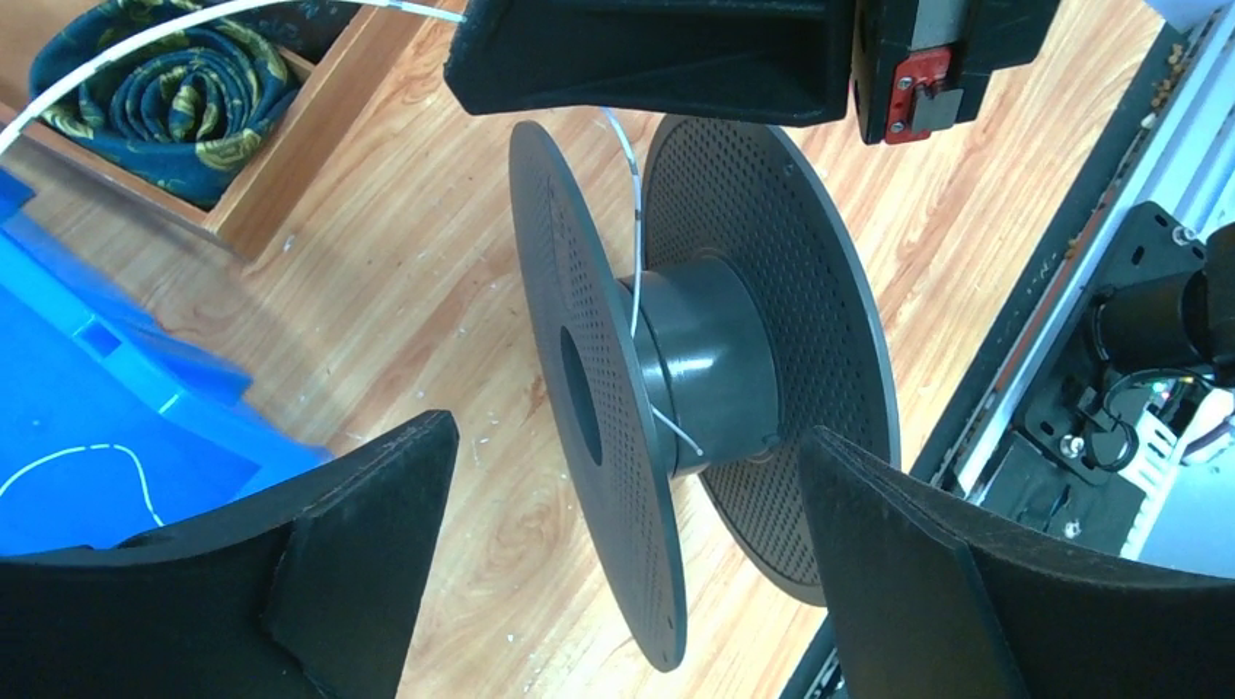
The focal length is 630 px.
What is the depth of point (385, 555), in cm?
10.8
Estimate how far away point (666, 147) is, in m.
0.26
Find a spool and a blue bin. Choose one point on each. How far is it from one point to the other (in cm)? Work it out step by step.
Spool: pixel (752, 357), depth ≈ 21.2 cm
Blue bin: pixel (139, 444), depth ≈ 29.2 cm
Difference across the image ≈ 27.5 cm
Depth difference = 29.2 − 21.2 = 8.0 cm
Distance = √(difference across the image² + depth difference²) = √(27.5² + 8.0²) = 28.6 cm
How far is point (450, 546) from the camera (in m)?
0.32
